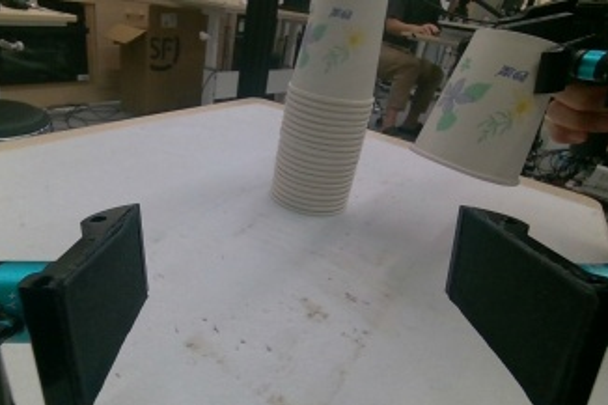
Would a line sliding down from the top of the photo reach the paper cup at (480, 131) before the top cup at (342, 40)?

no

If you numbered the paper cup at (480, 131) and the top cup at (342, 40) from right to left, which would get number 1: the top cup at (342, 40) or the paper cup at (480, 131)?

the paper cup

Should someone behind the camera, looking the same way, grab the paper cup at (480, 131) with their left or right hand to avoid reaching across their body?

right

